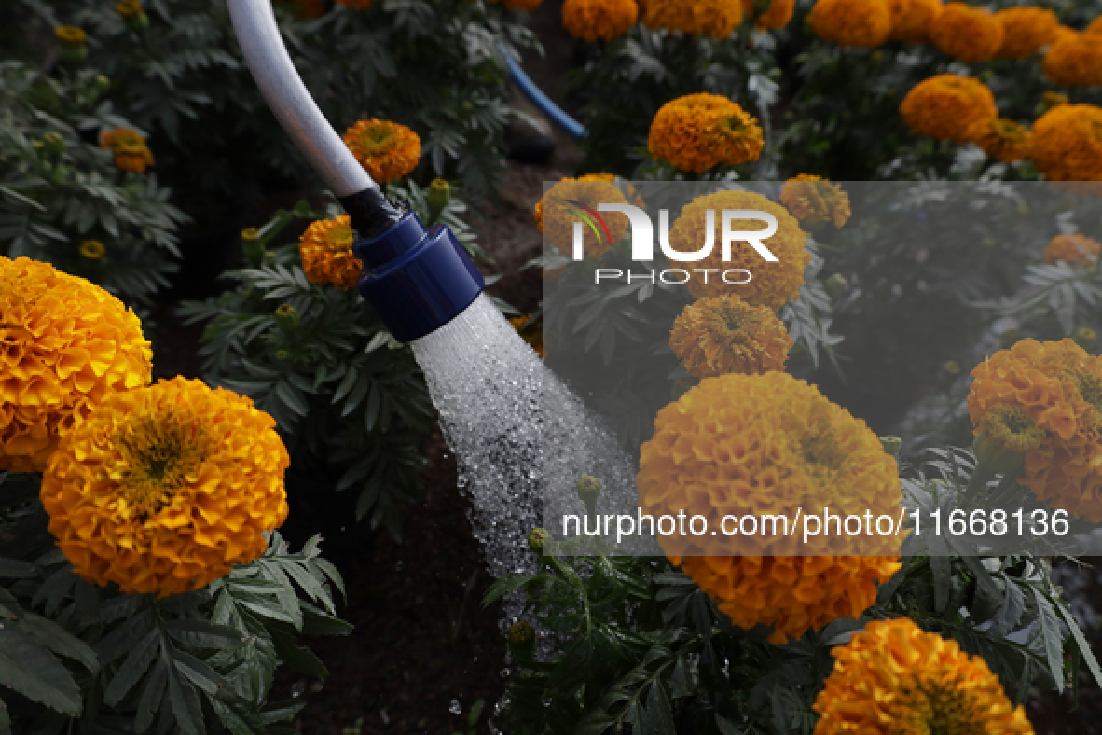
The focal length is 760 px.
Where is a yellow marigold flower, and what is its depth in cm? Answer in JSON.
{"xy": [774, 478], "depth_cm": 24.8}
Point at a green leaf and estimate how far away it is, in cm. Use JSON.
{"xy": [1050, 637], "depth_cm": 30.7}
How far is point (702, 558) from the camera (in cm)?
25.2
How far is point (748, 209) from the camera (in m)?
0.396
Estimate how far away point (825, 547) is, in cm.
24.4
